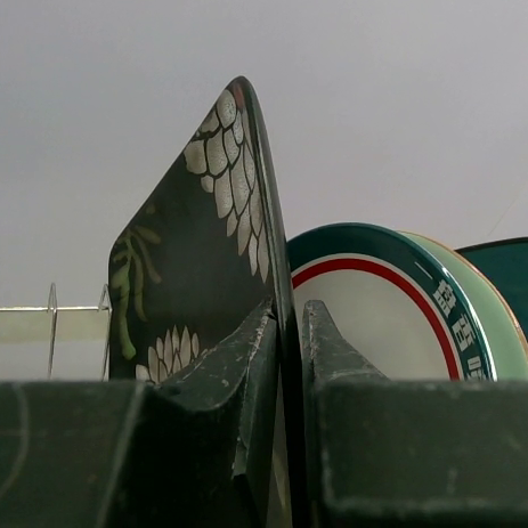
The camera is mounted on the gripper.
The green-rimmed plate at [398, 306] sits 9.9 cm from the gripper's fingertips.
